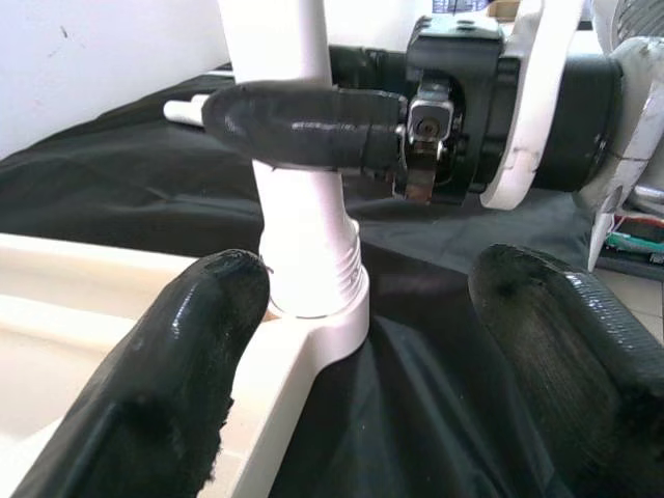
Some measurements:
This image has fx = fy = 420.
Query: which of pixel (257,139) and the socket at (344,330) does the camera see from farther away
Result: The socket at (344,330) is further away.
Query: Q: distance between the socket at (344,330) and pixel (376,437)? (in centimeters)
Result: My estimate is 5.3 cm.
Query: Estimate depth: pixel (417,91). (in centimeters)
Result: Maybe 12.0 cm.
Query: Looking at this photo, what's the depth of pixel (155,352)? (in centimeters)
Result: Looks like 6.0 cm.
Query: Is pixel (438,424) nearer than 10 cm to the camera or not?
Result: no
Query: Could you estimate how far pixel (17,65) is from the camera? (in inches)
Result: Pixel (17,65) sits about 19.9 in away.
